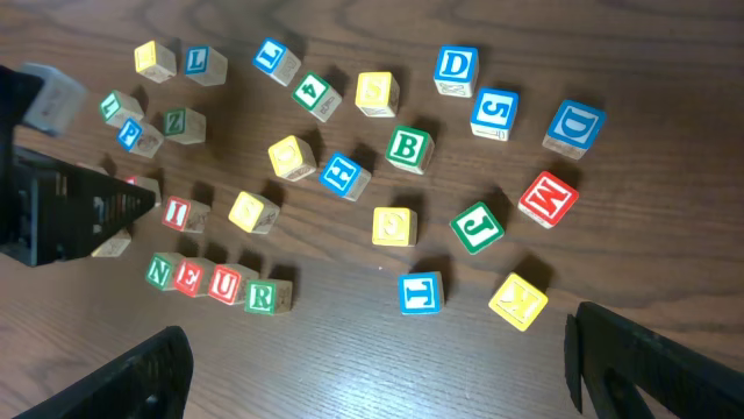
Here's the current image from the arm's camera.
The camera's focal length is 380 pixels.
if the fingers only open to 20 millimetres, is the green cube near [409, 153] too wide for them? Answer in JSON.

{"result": true}

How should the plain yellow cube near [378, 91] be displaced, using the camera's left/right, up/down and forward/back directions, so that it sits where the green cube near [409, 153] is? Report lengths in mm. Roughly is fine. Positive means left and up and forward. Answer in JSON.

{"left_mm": -25, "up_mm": -55, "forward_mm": -16}

